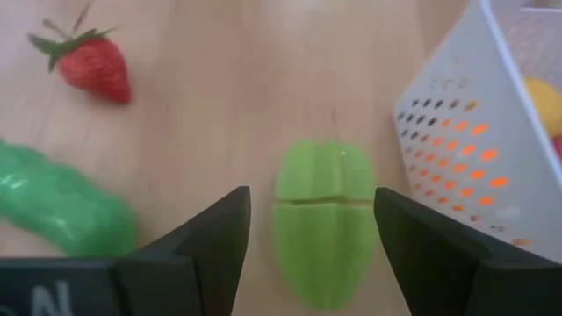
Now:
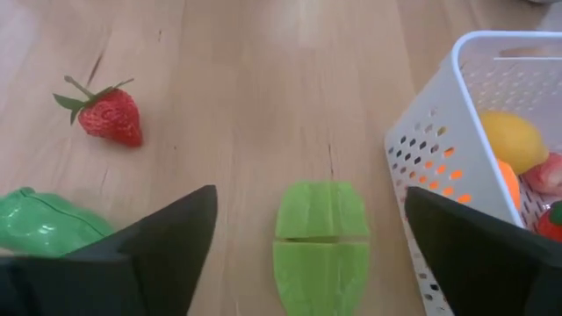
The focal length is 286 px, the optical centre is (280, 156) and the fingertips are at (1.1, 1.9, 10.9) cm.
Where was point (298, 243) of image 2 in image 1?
[301, 206]
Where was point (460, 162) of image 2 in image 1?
[483, 115]
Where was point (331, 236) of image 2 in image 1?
[337, 199]
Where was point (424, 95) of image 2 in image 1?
[442, 49]
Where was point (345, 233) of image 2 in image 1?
[351, 197]
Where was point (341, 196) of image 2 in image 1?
[347, 158]
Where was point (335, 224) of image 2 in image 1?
[342, 187]
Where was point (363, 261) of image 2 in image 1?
[368, 225]
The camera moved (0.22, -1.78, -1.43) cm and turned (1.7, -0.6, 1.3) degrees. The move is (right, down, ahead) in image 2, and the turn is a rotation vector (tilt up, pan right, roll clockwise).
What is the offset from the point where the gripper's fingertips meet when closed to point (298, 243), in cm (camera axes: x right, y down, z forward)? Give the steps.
Match in image 1: (301, 206)
Lens distortion: small
Corrected for the turn = (301, 206) rotated by (-1.7, 0.6, -1.3) degrees = (305, 214)
Parallax in y = 214 - 243 = -29 px
Pixels from centre = 214 - 156 = 58 px
Depth = (focal length * move down - pixels from centre * move ahead) / parallax = (286 * (-1.78) - 58 * (-1.43)) / (-29) = (-509.08 - (-82.94)) / (-29) = -426.14 / (-29) = 14.7 cm
Right of the camera = (x - centre x) * depth / focal length = (298 - 280) * 14.7 / 286 = 0.9 cm
Down from the camera = (y - centre y) * depth / focal length = (243 - 156) * 14.7 / 286 = 4.5 cm
From the fingertips = (right, down, depth) - fingertips = (0.9, 4.5, 14.7) - (1.1, 1.9, 10.9) = (-0.2, 2.6, 3.8) cm
Would the fingertips close on that exact spot? no
